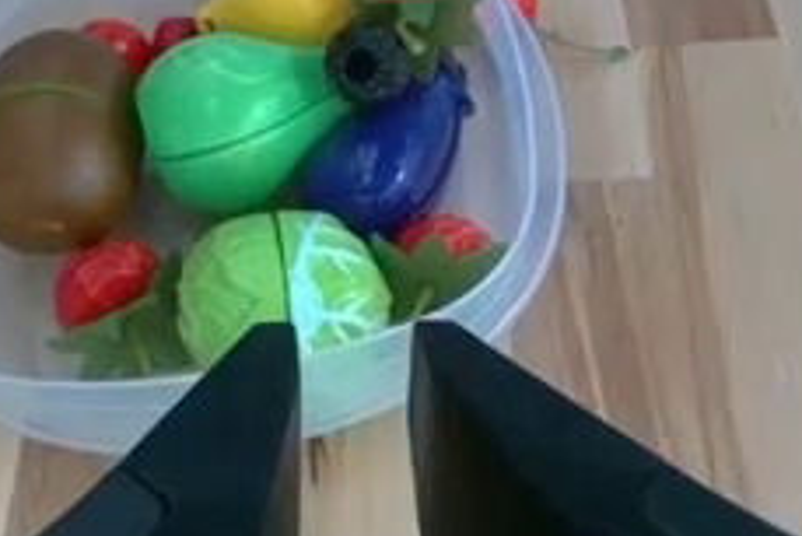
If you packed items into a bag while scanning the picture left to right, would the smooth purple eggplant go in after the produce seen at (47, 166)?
yes
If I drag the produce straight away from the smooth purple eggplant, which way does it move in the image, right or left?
left
